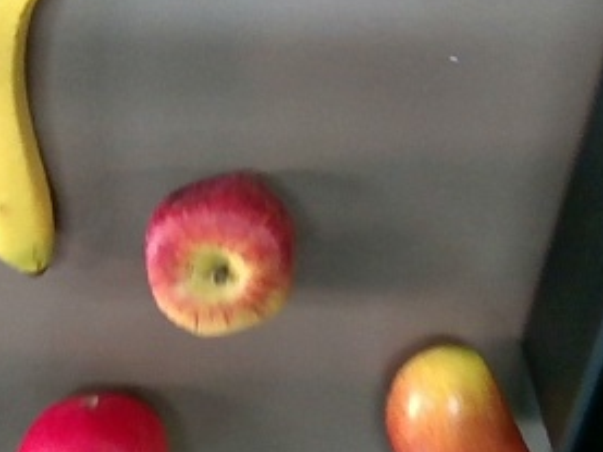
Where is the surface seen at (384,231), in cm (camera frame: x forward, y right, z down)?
(41.6, 4.0, 0.2)

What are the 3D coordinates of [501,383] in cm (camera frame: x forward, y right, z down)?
(45.0, 10.4, 8.2)

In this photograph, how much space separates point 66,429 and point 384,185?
19.2cm

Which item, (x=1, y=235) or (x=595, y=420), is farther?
(x=595, y=420)

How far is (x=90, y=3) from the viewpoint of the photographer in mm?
373

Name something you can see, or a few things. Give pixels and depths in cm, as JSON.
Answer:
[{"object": "banana", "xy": [3, 64], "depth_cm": 35.1}, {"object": "apple", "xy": [216, 255], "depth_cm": 36.0}]

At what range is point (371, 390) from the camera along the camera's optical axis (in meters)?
0.449

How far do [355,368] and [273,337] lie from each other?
1.83 inches

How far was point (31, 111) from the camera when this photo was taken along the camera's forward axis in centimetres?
39.1

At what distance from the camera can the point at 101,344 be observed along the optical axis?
437 mm

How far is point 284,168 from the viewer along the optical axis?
0.403m

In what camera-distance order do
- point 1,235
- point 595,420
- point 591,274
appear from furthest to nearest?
point 595,420
point 1,235
point 591,274

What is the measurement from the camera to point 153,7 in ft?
1.227

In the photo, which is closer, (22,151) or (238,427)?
(22,151)

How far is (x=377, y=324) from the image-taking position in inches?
17.13

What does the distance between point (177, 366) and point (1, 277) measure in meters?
0.101

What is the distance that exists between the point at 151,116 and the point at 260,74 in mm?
55

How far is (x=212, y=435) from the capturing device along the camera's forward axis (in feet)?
1.504
